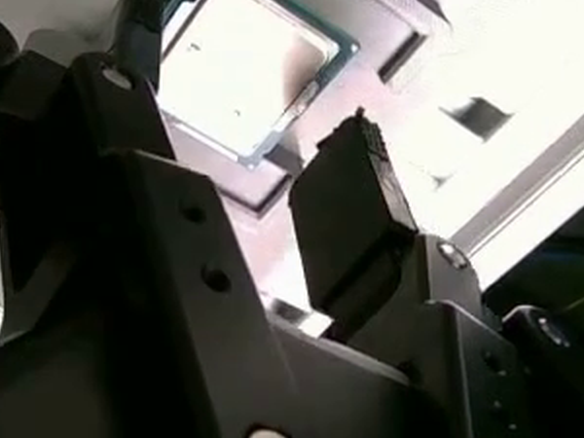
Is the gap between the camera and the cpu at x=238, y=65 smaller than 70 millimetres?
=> no
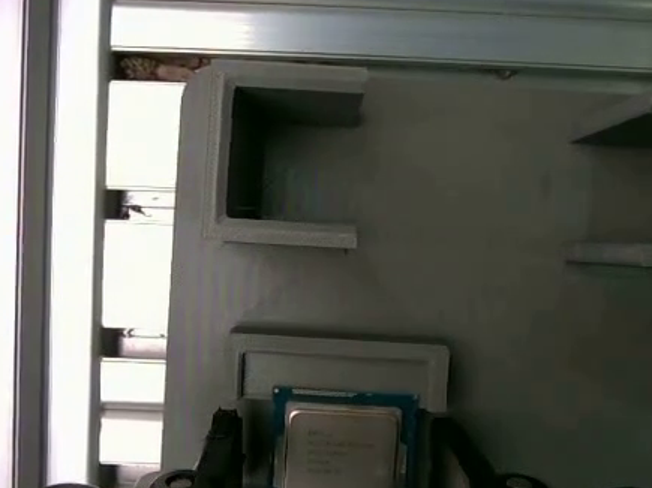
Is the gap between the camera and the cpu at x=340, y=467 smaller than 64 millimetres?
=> no
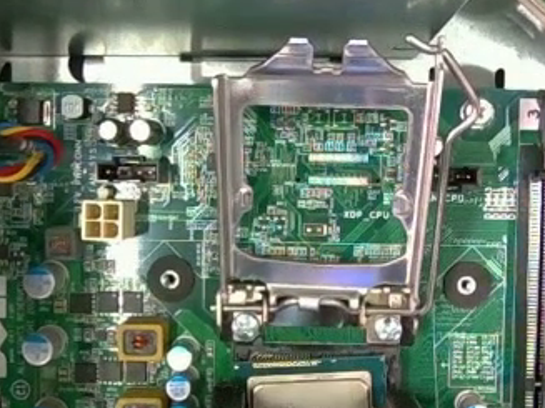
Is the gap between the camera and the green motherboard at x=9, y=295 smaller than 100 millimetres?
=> no
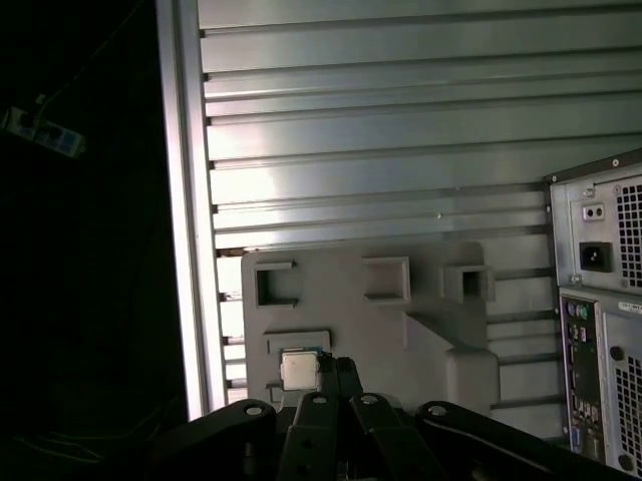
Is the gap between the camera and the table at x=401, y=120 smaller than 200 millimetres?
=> no
